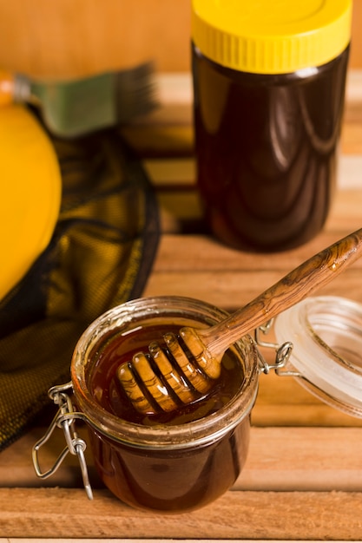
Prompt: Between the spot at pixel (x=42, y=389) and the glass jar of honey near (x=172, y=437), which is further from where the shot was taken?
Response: spot at pixel (x=42, y=389)

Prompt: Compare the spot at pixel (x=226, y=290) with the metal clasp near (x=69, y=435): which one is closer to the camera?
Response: metal clasp near (x=69, y=435)

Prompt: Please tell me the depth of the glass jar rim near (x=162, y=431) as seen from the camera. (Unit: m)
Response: 0.510

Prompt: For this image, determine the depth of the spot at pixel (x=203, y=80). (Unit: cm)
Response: 63.9

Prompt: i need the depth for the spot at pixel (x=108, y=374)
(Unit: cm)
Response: 55.4

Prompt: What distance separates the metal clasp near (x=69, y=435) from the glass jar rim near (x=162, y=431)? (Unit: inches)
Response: 2.0

